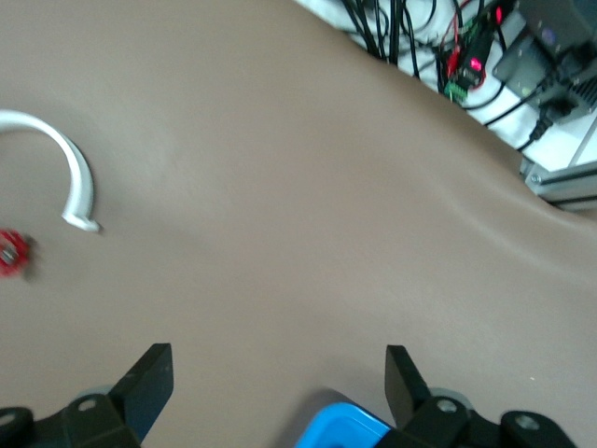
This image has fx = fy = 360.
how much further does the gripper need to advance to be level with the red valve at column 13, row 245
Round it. 23 centimeters
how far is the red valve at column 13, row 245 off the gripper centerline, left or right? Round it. left 30 centimeters
